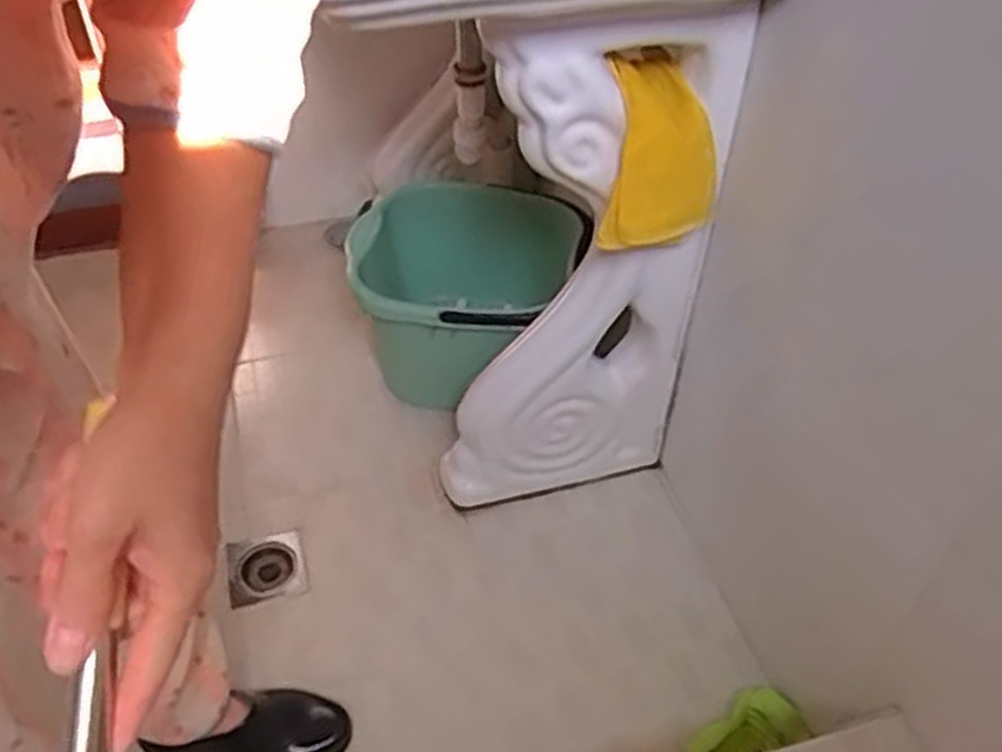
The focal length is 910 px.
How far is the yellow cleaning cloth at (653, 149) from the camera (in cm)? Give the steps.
Endpoints: (663, 48), (650, 246)
Real span ≈ 21.1 cm
Span in pixels = √((663 - 650)² + (246 - 48)²) = 198 px
Depth = focal length × real span / span in pixels = 910 × 21.1 / 198 = 97.0 cm
